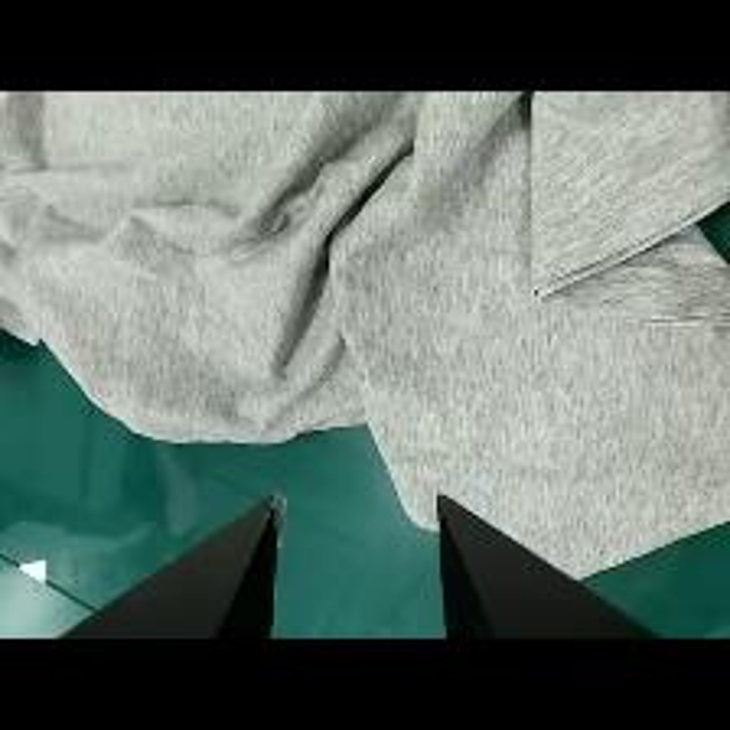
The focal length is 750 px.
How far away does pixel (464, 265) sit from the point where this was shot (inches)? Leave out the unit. 13
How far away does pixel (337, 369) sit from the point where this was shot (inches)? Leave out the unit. 15
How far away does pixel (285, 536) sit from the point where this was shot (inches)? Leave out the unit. 17
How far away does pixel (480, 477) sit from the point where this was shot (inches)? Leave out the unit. 14
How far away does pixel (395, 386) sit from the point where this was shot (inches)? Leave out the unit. 14
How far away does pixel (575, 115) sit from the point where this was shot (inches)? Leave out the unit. 12
